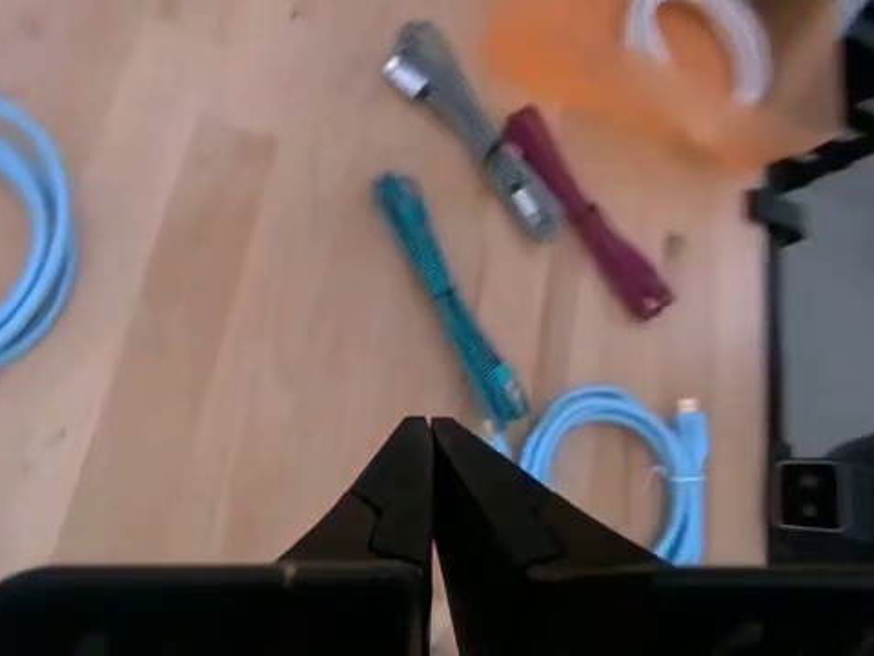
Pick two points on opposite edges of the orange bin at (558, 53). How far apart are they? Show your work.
Actual span ≈ 24.3 cm
Opposite edges: (516, 84), (840, 84)
Span in the image = 840 - 516 = 324 px
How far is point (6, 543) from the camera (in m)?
0.268
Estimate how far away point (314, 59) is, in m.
0.379
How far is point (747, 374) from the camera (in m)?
0.422
